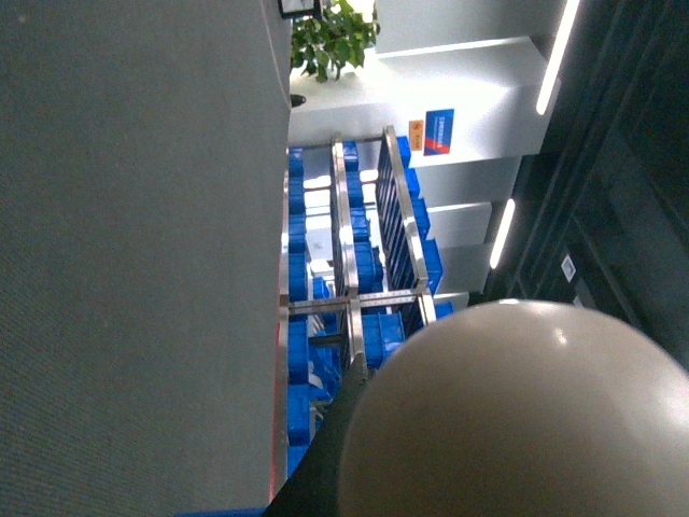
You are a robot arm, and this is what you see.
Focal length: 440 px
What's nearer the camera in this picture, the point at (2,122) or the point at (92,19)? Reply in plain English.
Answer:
The point at (2,122) is nearer.
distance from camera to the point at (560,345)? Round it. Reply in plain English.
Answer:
The point at (560,345) sits about 0.07m away.
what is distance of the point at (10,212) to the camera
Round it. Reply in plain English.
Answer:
0.21m, roughly.
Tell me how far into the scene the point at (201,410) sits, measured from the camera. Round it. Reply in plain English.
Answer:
It's 0.44m away.
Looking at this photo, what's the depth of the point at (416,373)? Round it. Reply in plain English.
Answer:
Somewhere near 0.08m.
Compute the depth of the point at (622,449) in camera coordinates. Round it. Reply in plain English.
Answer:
Roughly 0.06m from the viewpoint.
